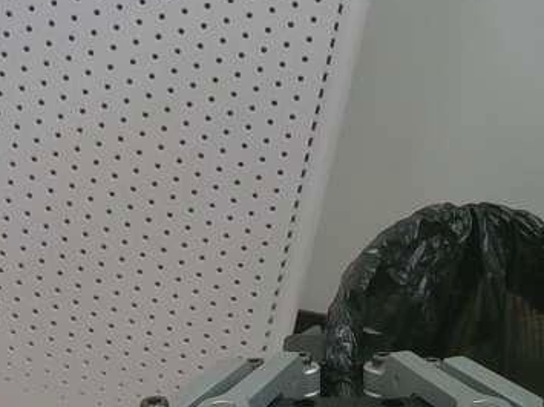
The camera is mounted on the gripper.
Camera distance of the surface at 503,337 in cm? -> about 28.3cm
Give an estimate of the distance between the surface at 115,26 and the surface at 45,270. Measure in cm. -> about 21.4cm
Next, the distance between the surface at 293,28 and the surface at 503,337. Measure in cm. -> about 29.7cm
